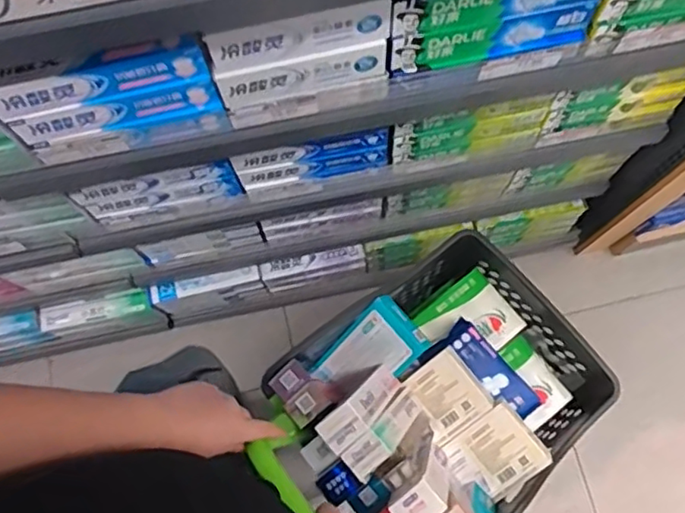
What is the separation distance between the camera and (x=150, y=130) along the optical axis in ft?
2.34

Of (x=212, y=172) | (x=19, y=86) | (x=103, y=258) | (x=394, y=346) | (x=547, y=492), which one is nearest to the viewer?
(x=19, y=86)

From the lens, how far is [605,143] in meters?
1.02

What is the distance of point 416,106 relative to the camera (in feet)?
2.56

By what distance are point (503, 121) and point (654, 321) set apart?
84.5cm

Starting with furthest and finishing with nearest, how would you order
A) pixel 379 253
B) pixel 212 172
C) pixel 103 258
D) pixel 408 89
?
pixel 379 253 → pixel 103 258 → pixel 212 172 → pixel 408 89

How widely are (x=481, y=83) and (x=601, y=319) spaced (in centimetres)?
92.6

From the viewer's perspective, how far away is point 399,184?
1007 millimetres

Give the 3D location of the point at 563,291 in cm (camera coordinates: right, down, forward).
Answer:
(53.8, 8.4, 148.3)

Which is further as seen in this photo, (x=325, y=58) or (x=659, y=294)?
(x=659, y=294)

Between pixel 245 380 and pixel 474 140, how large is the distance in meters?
0.89

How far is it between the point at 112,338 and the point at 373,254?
0.62 metres

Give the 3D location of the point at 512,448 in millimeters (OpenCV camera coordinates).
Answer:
(253, 284, 905)

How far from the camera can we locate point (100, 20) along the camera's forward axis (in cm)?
51.5

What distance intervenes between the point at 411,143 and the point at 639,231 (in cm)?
71.3

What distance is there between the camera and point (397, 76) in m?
0.72

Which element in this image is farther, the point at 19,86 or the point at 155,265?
the point at 155,265

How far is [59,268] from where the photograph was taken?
1103 mm

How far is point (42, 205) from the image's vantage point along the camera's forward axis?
84.6 centimetres

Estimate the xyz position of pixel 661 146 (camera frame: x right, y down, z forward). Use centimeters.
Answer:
(55.0, -19.0, 105.5)

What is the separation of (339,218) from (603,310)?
759mm

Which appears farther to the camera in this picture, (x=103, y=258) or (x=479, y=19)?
(x=103, y=258)

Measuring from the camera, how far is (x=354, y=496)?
0.80 metres
